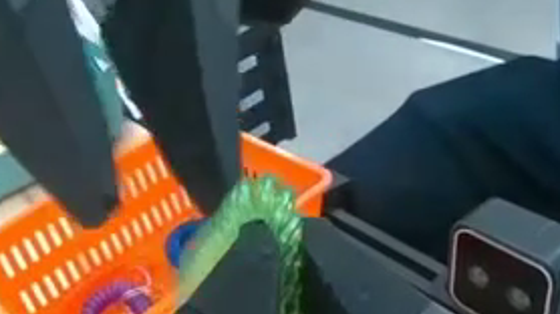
the surface at [148, 246] vs the surface at [51, 77] depth delta:
264 mm
the surface at [190, 41] to the surface at [148, 246] straight line:
255 mm
nearer of the surface at [190, 41] and the surface at [186, 312]:
the surface at [186, 312]
point-to-point distance the surface at [69, 234]–the surface at [51, 77]:
250 mm
depth of the surface at [355, 95]:
2147 mm
depth at the surface at [468, 33]:
2369 mm
measured distance the surface at [355, 95] to the surface at [468, 33]:
538 mm
